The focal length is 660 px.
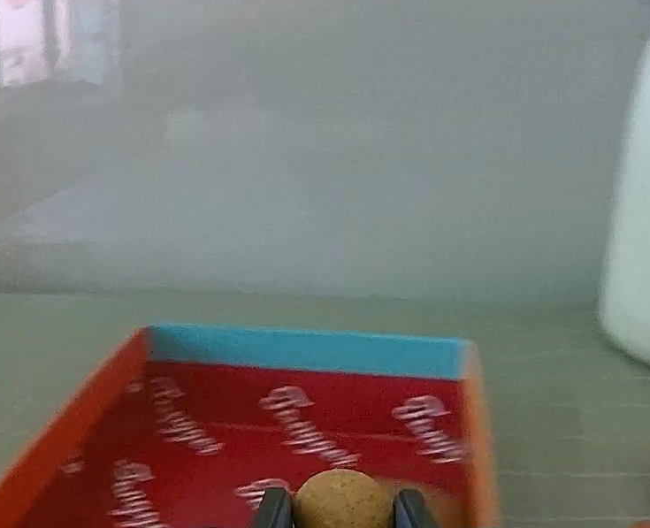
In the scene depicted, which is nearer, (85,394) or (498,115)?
(85,394)

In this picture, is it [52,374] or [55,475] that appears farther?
[52,374]

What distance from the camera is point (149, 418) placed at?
1.070 ft

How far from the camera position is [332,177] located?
1.637 feet

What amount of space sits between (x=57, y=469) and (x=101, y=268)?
0.333 meters

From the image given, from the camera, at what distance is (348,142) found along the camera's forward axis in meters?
0.488

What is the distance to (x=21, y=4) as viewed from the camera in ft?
1.609

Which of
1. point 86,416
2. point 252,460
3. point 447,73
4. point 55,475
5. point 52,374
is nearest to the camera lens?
point 55,475

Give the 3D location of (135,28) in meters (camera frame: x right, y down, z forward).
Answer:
(-0.148, -0.188, 0.486)

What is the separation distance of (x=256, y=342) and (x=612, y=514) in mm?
188

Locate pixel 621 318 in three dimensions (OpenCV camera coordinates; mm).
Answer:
(193, 32, 402)

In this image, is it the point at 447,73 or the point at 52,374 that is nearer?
the point at 52,374

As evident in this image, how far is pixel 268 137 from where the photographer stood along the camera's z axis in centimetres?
49.7

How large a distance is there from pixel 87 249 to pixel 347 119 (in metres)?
0.248

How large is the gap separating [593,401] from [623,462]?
0.201ft

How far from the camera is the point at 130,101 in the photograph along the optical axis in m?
0.503

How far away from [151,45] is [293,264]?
8.18 inches

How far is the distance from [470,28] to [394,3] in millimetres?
56

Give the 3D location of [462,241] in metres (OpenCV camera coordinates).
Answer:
(0.104, -0.018, 0.497)

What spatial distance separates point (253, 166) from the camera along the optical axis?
0.505 metres

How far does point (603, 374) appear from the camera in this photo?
0.386 metres

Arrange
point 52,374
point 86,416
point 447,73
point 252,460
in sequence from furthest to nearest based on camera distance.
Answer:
point 447,73 → point 52,374 → point 252,460 → point 86,416

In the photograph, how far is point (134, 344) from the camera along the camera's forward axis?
0.313 m
